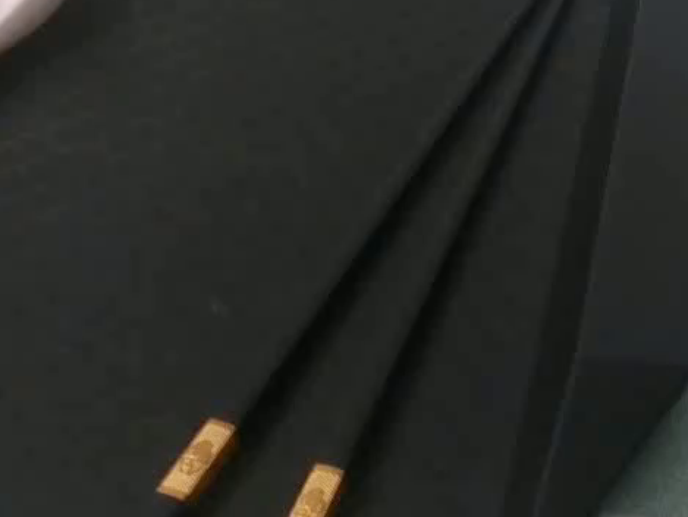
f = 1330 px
1. Work out whether the spot at pixel column 442, row 137 or the spot at pixel column 574, row 381 is the more distant one.
the spot at pixel column 442, row 137
2. The spot at pixel column 135, row 85 is how far from the camera?
405 millimetres
3. For this image, determine the depth of the spot at pixel column 454, row 340.
315 millimetres
4. Is the spot at pixel column 329, row 13 located more distant from the camera compared to the spot at pixel column 490, row 494?
yes
5. Guess how far the spot at pixel column 260, row 38 is from the lens.
417 millimetres
